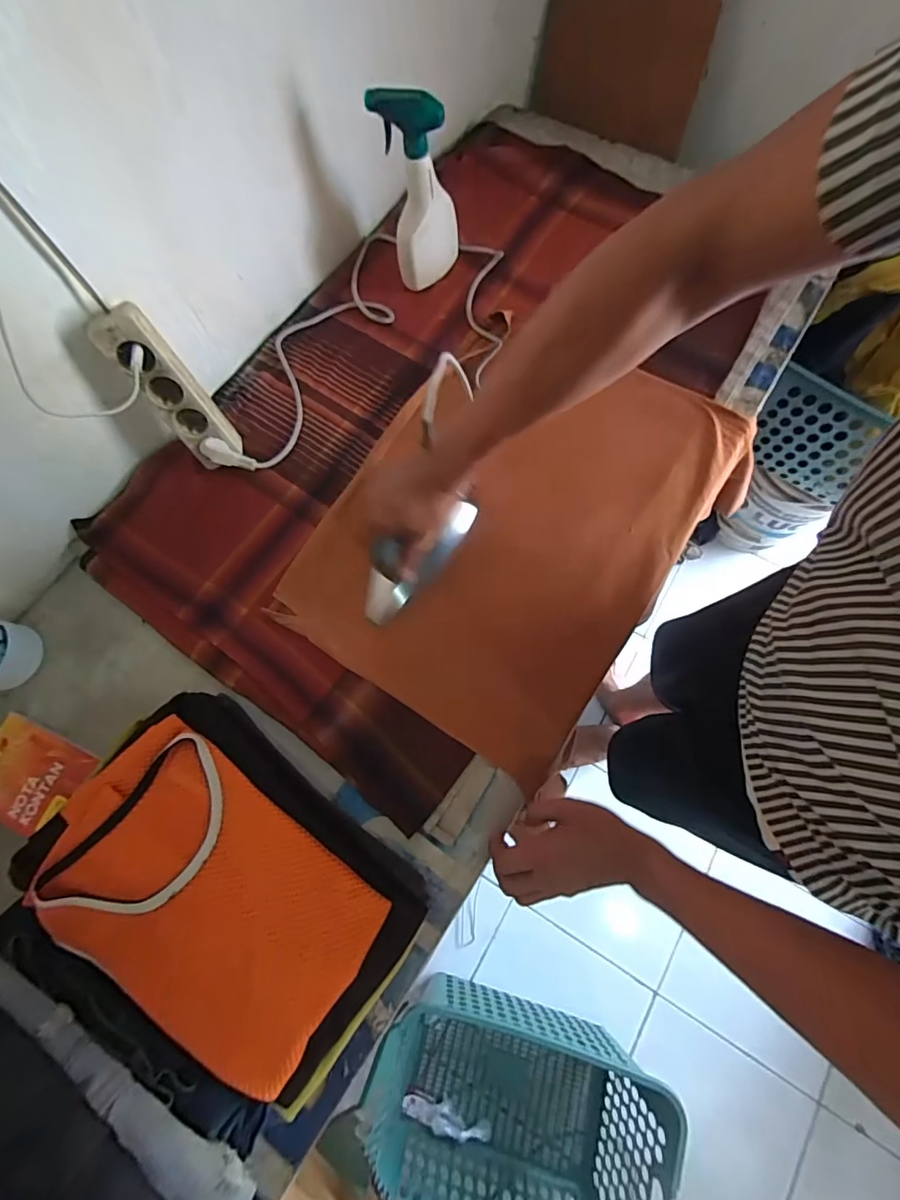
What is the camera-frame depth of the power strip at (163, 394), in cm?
59.3
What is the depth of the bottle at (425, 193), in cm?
65.4
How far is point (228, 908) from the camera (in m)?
0.421
